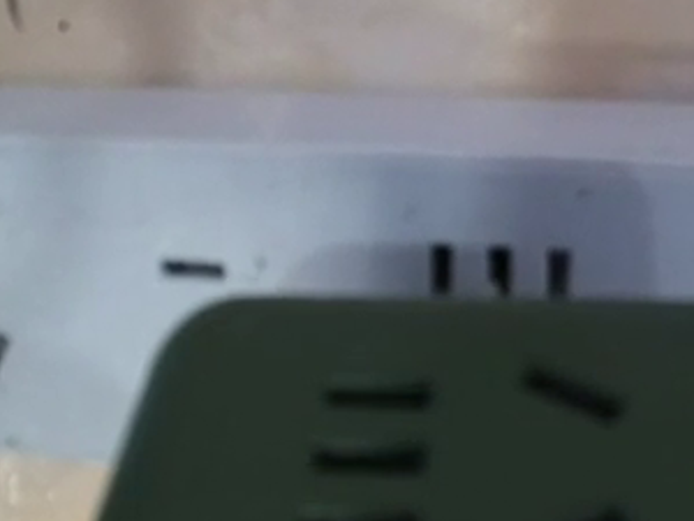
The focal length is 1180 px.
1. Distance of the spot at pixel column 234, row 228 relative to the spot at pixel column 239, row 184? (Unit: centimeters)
0.5 cm
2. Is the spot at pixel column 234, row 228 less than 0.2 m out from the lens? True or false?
true
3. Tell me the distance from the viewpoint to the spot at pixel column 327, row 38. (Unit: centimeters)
15.0 cm
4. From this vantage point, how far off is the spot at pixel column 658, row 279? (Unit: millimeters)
123 mm
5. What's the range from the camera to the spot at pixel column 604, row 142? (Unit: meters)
0.124 m
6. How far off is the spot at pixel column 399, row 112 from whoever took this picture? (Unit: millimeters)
138 mm
